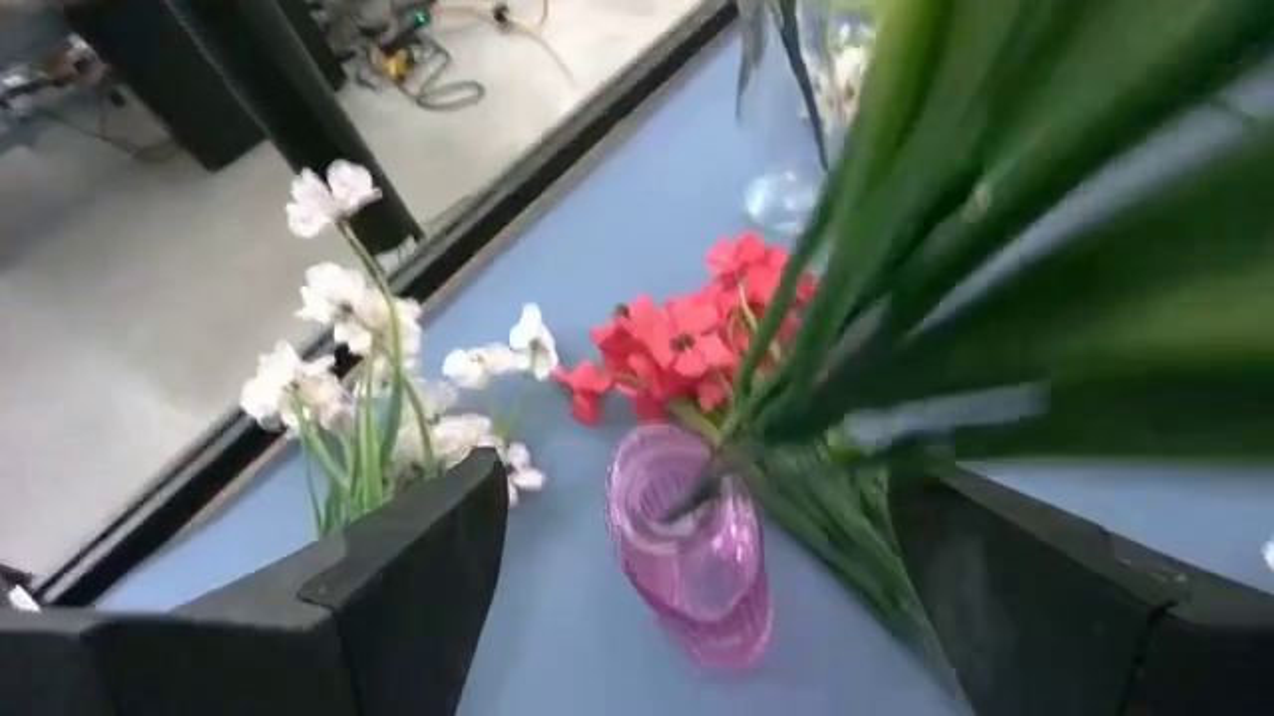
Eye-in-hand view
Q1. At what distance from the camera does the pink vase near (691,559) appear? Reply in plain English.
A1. The estimated depth of the pink vase near (691,559) from the camera is 17.9 cm.

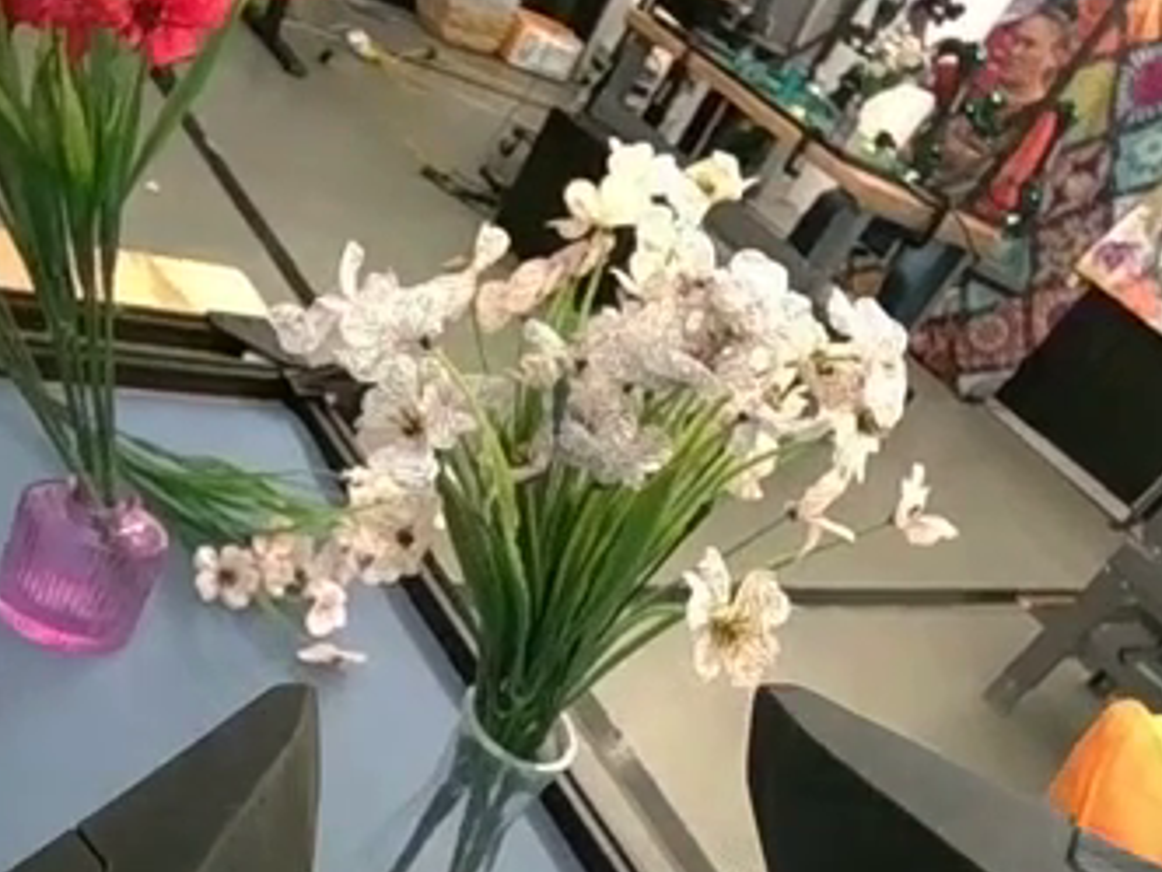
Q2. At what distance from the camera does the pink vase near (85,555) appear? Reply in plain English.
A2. The estimated depth of the pink vase near (85,555) from the camera is 51.5 cm.

